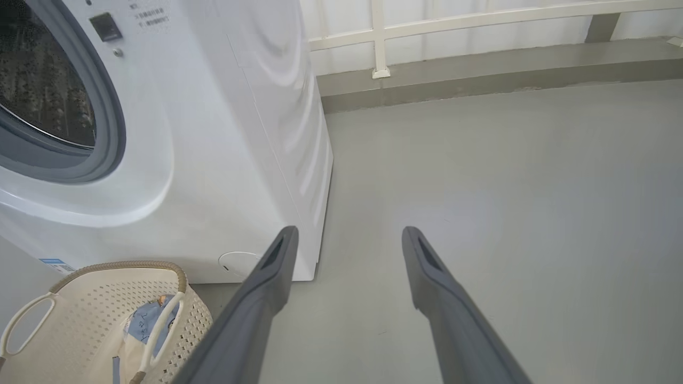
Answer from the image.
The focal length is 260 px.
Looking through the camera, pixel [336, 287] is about 476 millimetres away.
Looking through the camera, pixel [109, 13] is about 210 millimetres away.
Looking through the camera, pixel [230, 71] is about 249 millimetres away.
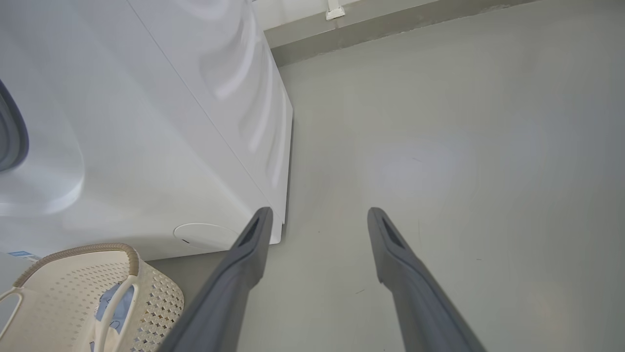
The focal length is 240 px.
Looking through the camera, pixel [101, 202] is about 302 millimetres away.
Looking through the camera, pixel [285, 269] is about 394 millimetres away.
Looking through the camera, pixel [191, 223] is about 349 millimetres away.
